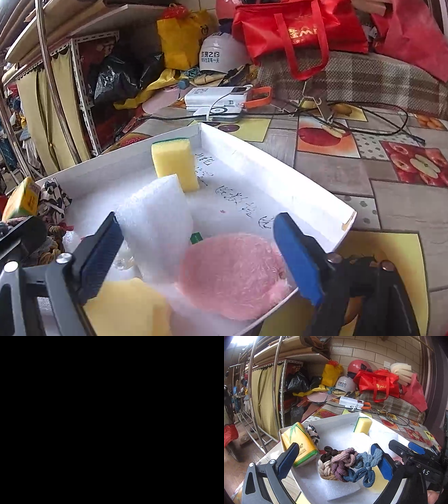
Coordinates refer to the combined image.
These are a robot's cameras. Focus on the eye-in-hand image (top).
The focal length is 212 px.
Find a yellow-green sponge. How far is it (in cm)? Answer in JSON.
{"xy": [174, 165], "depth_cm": 21.7}
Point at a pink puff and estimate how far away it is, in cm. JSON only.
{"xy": [233, 274], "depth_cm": 10.7}
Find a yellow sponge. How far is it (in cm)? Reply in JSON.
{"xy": [129, 319], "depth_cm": 9.5}
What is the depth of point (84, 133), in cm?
92.5
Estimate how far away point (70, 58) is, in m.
0.75
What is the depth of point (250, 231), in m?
0.18
